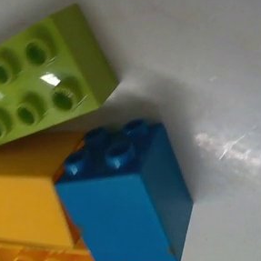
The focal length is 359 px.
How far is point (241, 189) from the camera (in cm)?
13.0
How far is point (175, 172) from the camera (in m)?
0.129
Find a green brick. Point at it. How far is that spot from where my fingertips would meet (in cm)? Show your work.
Where the fingertips would meet: at (116, 250), depth ≈ 9.4 cm
Green brick: at (23, 82), depth ≈ 11.6 cm
Ahead = object depth - fingertip depth = 11.6 - 9.4 = 2.2 cm
Right of the fingertips ≈ -3.0 cm
Down from the fingertips ≈ -4.7 cm
Distance = √(ahead² + right² + down²) = √(2.2² + (-3.0)² + (-4.7)²) = 6.0 cm
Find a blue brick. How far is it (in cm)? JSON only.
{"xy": [126, 195], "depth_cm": 10.8}
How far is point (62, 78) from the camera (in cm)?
11.0
